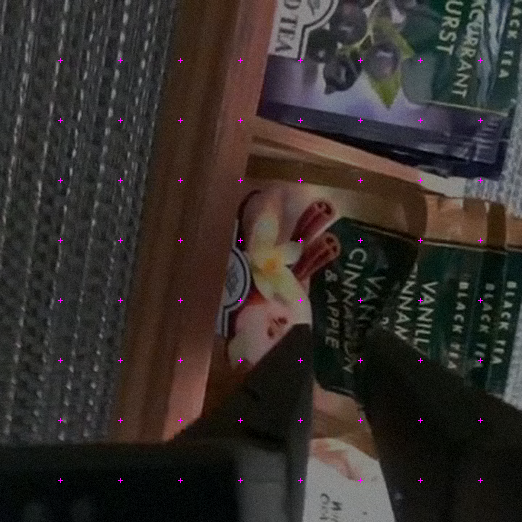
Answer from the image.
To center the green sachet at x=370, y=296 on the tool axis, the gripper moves 0.009 m right and 0.003 m up.
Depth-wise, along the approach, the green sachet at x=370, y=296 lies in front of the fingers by 0.019 m.
